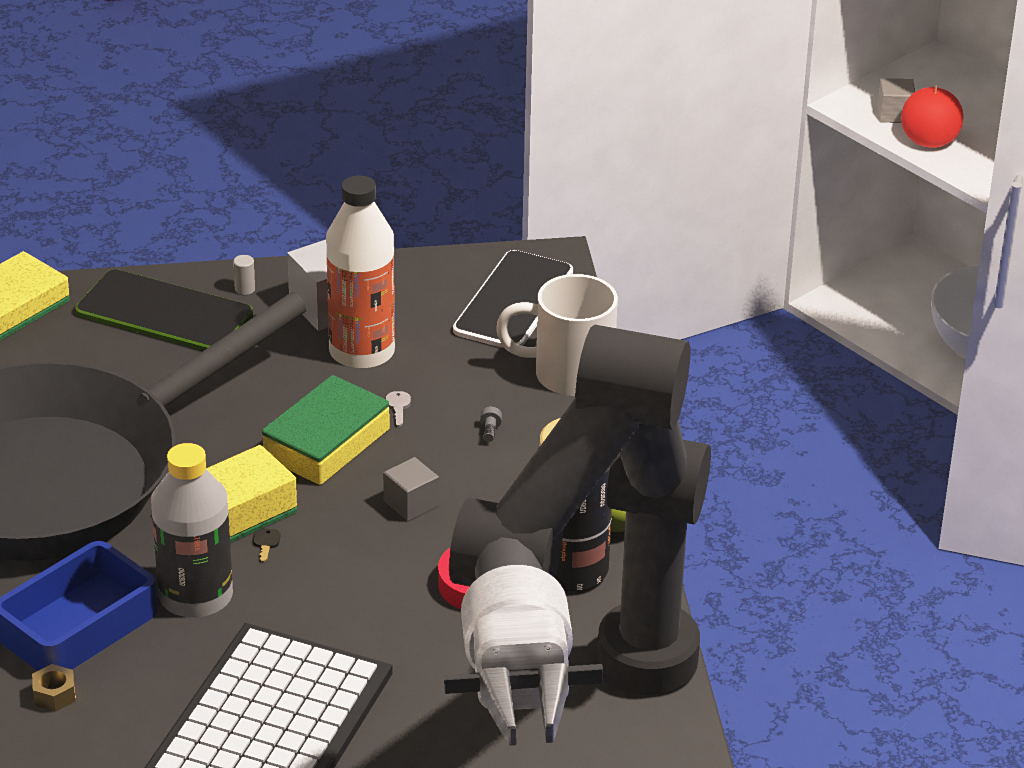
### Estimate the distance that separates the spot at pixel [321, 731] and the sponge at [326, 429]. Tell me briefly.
It comes to 0.36 meters.

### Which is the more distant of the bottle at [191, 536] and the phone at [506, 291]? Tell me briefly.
Farther: the phone

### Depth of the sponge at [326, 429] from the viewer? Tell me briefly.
2.47 meters.

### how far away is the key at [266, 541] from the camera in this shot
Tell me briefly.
2.40 meters, roughly.

